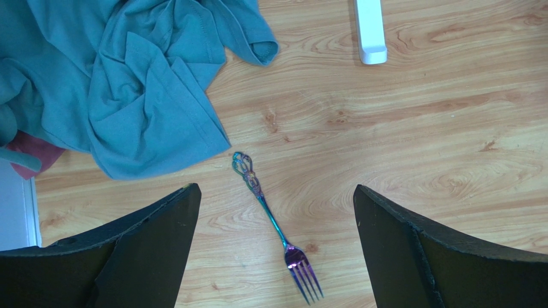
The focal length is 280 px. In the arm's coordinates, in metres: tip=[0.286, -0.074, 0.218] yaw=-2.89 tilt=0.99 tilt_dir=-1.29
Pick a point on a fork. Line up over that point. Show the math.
Fork: pixel (299, 266)
Where the gripper would land: (283, 190)
Offset right in the image: about 0.020 m
Offset up in the image: about -0.094 m
Image right, in the arm's axes = (cos(yaw), sin(yaw)) = (cos(-2.89), sin(-2.89)) = (-0.969, -0.249)
Image up, in the arm's axes = (-sin(yaw), cos(yaw)) = (0.249, -0.969)
Move = offset right * image right + offset up * image up = 0.020 * (-0.969, -0.249) + (-0.094) * (0.249, -0.969) = (-0.043, 0.086) m
Goal = tip + move = (0.286, -0.074) + (-0.043, 0.086) = (0.243, 0.012) m
Distance to move = sqrt((-0.043)^2 + 0.086^2) = 0.096 m
Lined up to begin with (within 0.02 m)? 0.096 >= 0.02, so no
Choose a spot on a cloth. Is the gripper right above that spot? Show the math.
Cloth: pixel (111, 62)
Where the gripper would land: (283, 190)
Offset right in the image: about -0.206 m
Offset up in the image: about 0.150 m
Image right, in the arm's axes = (cos(yaw), sin(yaw)) = (cos(-2.89), sin(-2.89)) = (-0.969, -0.249)
Image up, in the arm's axes = (-sin(yaw), cos(yaw)) = (0.249, -0.969)
Move = offset right * image right + offset up * image up = -0.206 * (-0.969, -0.249) + 0.150 * (0.249, -0.969) = (0.237, -0.094) m
Goal = tip + move = (0.286, -0.074) + (0.237, -0.094) = (0.523, -0.168) m
Distance to move = sqrt(0.237^2 + (-0.094)^2) = 0.255 m
Lined up (within 0.02 m)? 0.255 >= 0.02, so no
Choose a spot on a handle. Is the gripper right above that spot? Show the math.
Handle: pixel (242, 163)
Where the gripper would land: (283, 190)
Offset right in the image: about -0.054 m
Offset up in the image: about 0.035 m
Image right, in the arm's axes = (cos(yaw), sin(yaw)) = (cos(-2.89), sin(-2.89)) = (-0.969, -0.249)
Image up, in the arm's axes = (-sin(yaw), cos(yaw)) = (0.249, -0.969)
Move = offset right * image right + offset up * image up = -0.054 * (-0.969, -0.249) + 0.035 * (0.249, -0.969) = (0.061, -0.020) m
Goal = tip + move = (0.286, -0.074) + (0.061, -0.020) = (0.347, -0.094) m
Distance to move = sqrt(0.061^2 + (-0.020)^2) = 0.064 m
Lined up (within 0.02 m)? 0.064 >= 0.02, so no
